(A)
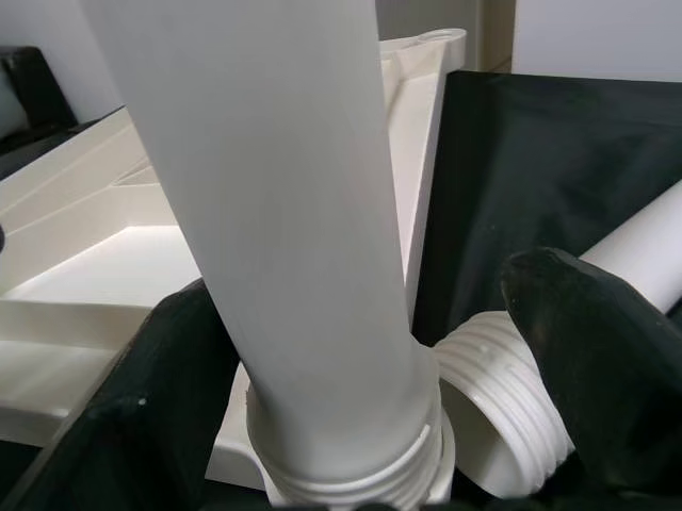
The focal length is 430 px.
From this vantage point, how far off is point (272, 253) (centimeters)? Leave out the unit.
6.0
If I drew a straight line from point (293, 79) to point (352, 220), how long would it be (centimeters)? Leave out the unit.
2.0
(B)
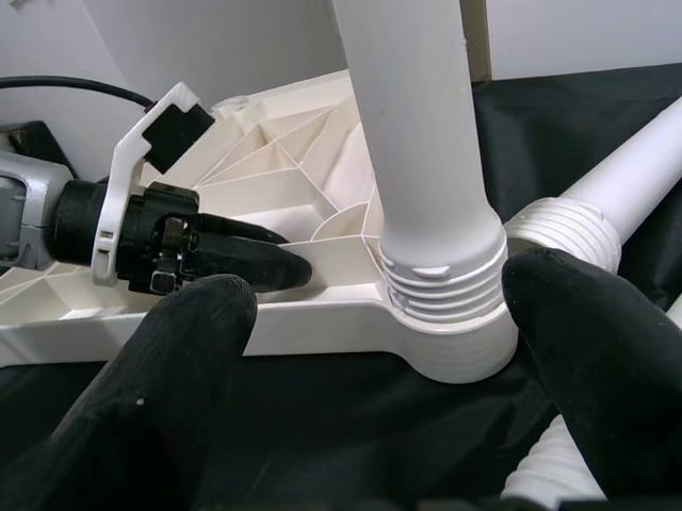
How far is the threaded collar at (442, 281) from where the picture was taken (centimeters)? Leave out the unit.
17.0
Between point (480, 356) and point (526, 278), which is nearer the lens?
point (526, 278)
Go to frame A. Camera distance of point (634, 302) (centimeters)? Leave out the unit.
6.7
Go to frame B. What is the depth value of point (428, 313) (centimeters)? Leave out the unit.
18.2
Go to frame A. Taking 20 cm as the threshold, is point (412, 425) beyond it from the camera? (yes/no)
No.
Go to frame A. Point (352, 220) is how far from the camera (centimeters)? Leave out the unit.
6.2
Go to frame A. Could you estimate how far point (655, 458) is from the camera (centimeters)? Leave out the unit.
6.1
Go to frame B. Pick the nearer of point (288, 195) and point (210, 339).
point (210, 339)
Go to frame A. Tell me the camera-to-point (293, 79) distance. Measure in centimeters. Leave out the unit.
5.4
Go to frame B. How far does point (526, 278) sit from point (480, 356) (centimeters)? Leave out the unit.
10.8
